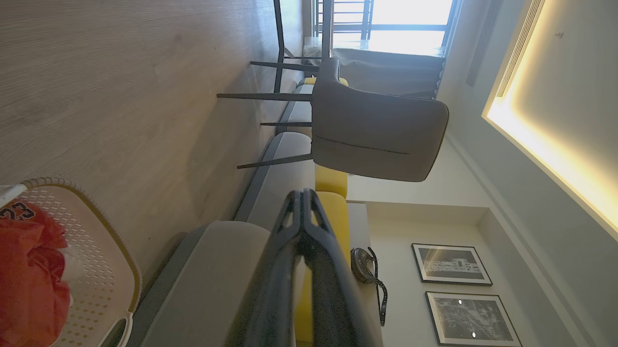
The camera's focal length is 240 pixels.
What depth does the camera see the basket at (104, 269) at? About 41.1 centimetres.
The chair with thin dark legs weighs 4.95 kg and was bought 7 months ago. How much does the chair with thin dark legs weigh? 4.95 kg
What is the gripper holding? Nothing
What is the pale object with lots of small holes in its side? A basket
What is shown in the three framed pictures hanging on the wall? Only two framed pictures can be seen on the wall, and both look black and white.
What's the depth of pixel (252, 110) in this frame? About 145.2 centimetres.
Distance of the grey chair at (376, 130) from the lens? About 97.6 centimetres.
